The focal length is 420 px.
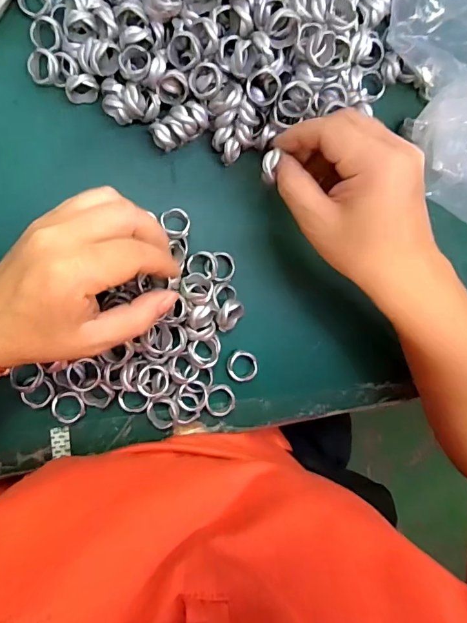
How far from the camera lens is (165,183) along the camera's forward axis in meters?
0.29

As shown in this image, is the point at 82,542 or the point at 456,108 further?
the point at 456,108

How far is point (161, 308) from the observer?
0.768ft

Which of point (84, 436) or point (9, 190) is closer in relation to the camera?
point (9, 190)

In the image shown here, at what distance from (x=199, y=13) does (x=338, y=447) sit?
43.3 cm

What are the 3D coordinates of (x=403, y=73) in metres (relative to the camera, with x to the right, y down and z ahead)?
(0.132, -0.187, 0.327)

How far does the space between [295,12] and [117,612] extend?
339 mm

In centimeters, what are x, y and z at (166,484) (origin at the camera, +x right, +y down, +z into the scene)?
(-4.1, 10.2, 25.6)

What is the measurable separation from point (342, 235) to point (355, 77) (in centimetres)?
14.7

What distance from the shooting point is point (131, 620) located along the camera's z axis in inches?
7.46

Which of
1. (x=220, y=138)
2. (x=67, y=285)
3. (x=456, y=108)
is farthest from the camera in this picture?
(x=220, y=138)

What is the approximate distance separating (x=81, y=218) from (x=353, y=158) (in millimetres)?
146

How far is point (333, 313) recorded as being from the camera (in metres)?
0.34

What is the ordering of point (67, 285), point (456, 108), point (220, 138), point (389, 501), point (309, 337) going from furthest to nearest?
1. point (389, 501)
2. point (309, 337)
3. point (220, 138)
4. point (456, 108)
5. point (67, 285)

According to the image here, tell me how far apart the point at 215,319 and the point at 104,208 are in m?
0.12

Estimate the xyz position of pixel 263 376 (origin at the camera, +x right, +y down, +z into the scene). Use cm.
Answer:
(2.1, 4.8, 32.9)

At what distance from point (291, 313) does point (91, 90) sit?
220 mm

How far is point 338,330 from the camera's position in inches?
13.47

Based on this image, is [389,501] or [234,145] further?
[389,501]

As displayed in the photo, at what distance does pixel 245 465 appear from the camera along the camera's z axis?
285mm

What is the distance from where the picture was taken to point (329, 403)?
34.5 centimetres

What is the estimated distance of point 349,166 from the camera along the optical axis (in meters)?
0.23

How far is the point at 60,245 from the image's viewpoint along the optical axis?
19.4 centimetres
